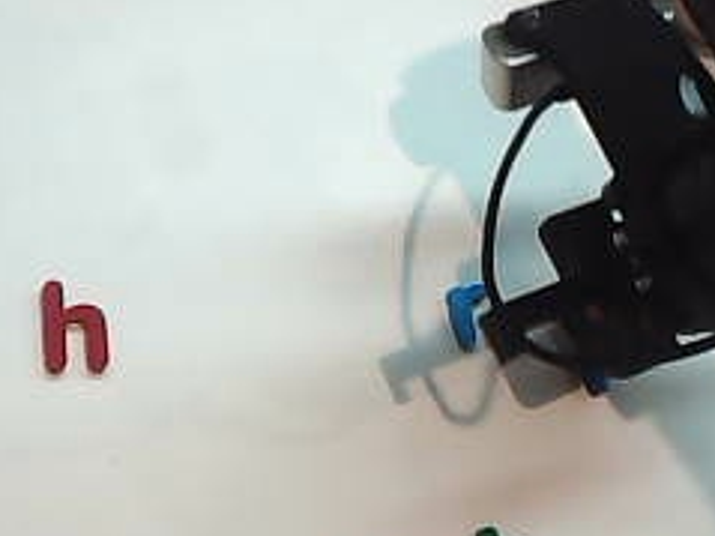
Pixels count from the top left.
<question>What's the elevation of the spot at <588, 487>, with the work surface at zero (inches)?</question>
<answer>about 0.0 inches</answer>
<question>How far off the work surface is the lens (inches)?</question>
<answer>about 17.6 inches</answer>
